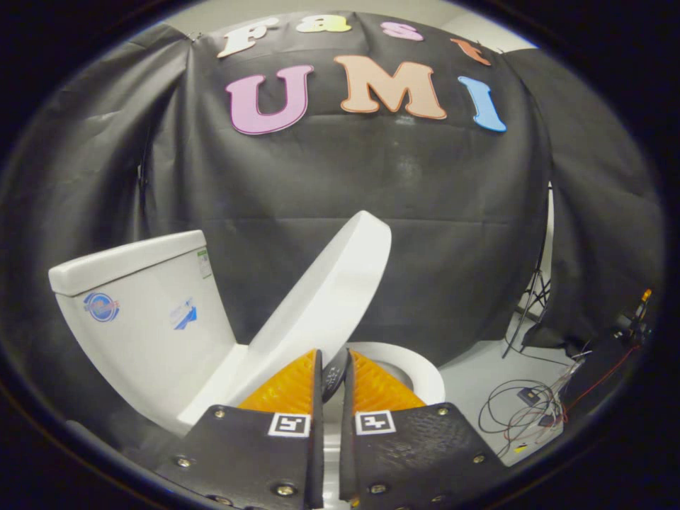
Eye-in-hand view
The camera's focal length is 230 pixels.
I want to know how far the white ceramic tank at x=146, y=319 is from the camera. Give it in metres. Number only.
0.253
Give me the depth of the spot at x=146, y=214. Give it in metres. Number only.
0.571
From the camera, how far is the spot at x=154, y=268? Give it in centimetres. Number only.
29.1
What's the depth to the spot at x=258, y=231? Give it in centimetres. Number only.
76.0
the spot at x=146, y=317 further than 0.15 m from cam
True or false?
True
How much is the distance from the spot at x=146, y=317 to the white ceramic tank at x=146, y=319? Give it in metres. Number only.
0.003
